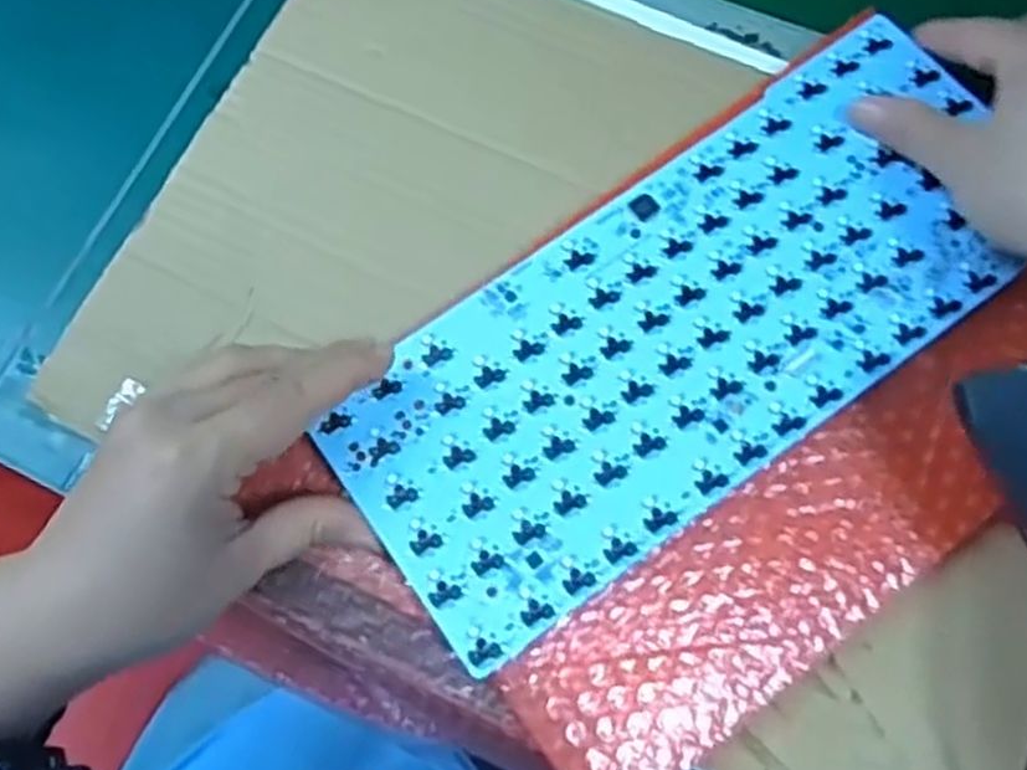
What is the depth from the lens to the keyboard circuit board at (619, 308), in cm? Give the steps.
Edges: (384, 556), (984, 105)
Actual size across the line of sight ≈ 29.7 cm
Size in the image = √((984 − 384)² + (556 − 105)²) = 751 px
Focal length ≈ 970 px
Distance = focal length × actual size ÷ size in the image = 970 × 29.7 ÷ 751 = 38.4 cm
